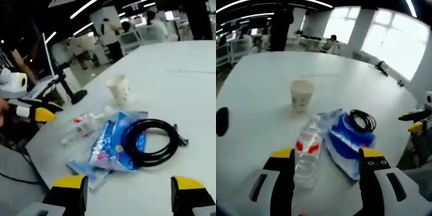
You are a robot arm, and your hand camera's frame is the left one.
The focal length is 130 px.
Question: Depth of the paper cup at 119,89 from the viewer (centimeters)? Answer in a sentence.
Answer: The paper cup at 119,89 sits 37.9 centimeters from the camera.

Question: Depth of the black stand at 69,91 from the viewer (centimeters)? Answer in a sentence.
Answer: The black stand at 69,91 sits 78.5 centimeters from the camera.

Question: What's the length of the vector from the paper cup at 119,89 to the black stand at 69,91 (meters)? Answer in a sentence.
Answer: The paper cup at 119,89 and the black stand at 69,91 are 0.538 meters apart.

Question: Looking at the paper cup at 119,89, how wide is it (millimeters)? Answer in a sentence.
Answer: The paper cup at 119,89 is approximately 52 millimeters in width.

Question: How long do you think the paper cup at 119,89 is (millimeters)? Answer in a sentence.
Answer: In real life, the paper cup at 119,89 is about 99 millimeters long.

